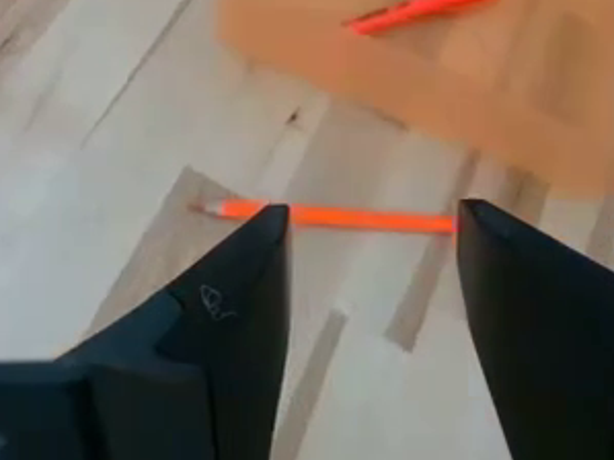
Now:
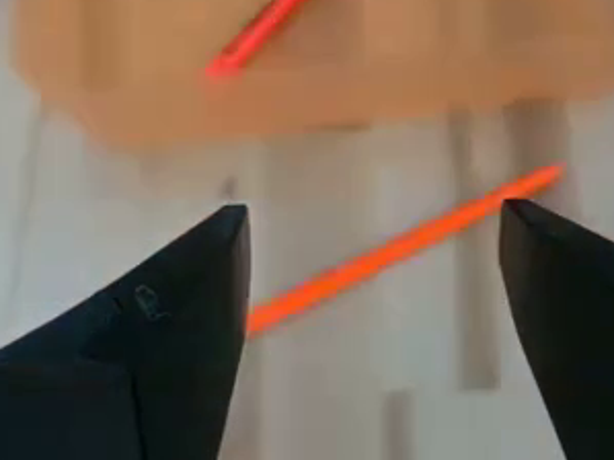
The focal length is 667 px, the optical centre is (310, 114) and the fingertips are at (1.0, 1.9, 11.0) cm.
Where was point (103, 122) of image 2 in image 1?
[237, 19]
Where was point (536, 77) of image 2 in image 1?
[543, 154]
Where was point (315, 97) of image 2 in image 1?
[389, 84]
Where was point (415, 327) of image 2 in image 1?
[376, 278]
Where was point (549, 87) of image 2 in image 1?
[545, 169]
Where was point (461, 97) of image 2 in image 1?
[483, 140]
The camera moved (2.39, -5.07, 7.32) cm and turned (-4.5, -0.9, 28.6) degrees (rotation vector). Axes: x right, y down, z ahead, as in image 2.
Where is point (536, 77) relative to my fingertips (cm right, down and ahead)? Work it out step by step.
In image 1: (543, 154)
Lens distortion: small
Corrected for the turn = (543, 154) rotated by (4.5, 0.9, -28.6) degrees = (533, -16)
Disparity in y = -16 − 77 = -93 px
Pixels from centre = -16 − 114 = -130 px
Depth = (focal length × move down − pixels from centre × move ahead) ÷ disparity = (667 × (-5.07) − (-130) × 7.32) ÷ (-93) = (-3381.69 − (-951.6)) ÷ (-93) = -2430.09 ÷ (-93) = 26.1 cm
Right of the camera = (x − centre x) × depth ÷ focal length = (536 − 310) × 26.1 ÷ 667 = 8.8 cm
Down from the camera = (y − centre y) × depth ÷ focal length = (77 − 114) × 26.1 ÷ 667 = -1.4 cm
Offset = (right, down, depth) − fingertips = (8.8, -1.4, 26.1) − (1.0, 1.9, 11.0) = (7.8, -3.3, 15.1) cm
Between the fingers? no
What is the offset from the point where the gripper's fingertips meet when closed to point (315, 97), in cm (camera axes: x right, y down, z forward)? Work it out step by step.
In image 1: (389, 84)
Lens distortion: small
Corrected for the turn = (389, 84) rotated by (4.5, 0.9, -28.6) degrees = (363, -4)
Disparity in y = -4 − 97 = -101 px
Pixels from centre = -4 − 114 = -118 px
Depth = (focal length × move down − pixels from centre × move ahead) ÷ disparity = (667 × (-5.07) − (-118) × 7.32) ÷ (-101) = (-3381.69 − (-863.76)) ÷ (-101) = -2517.93 ÷ (-101) = 24.9 cm
Right of the camera = (x − centre x) × depth ÷ focal length = (315 − 310) × 24.9 ÷ 667 = 0.2 cm
Down from the camera = (y − centre y) × depth ÷ focal length = (97 − 114) × 24.9 ÷ 667 = -0.6 cm
Offset = (right, down, depth) − fingertips = (0.2, -0.6, 24.9) − (1.0, 1.9, 11.0) = (-0.8, -2.5, 13.9) cm
Between the fingers? no
